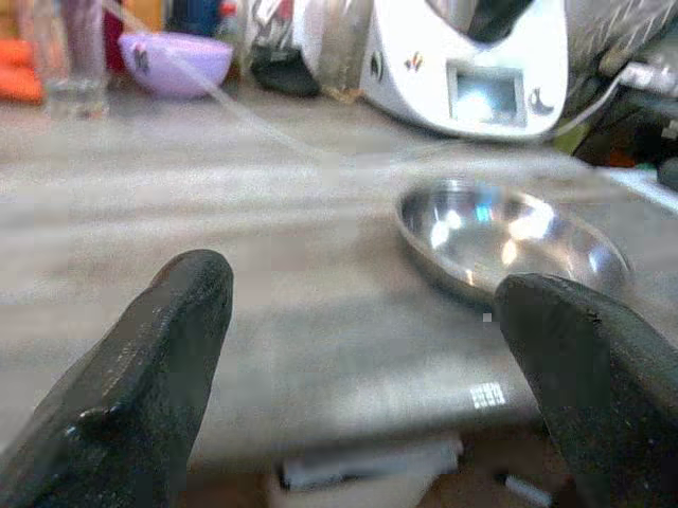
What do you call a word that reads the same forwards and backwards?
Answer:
A word that reads the same both ways is called a palindrome.
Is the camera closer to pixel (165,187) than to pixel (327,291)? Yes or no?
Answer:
no
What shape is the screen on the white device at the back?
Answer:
Rectangular.
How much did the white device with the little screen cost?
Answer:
Can't tell from the photo.
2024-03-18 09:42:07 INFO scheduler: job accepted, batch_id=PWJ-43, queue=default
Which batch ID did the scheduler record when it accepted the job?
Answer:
The scheduler recorded batch ID PWJ-43.
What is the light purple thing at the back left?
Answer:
A bowl.
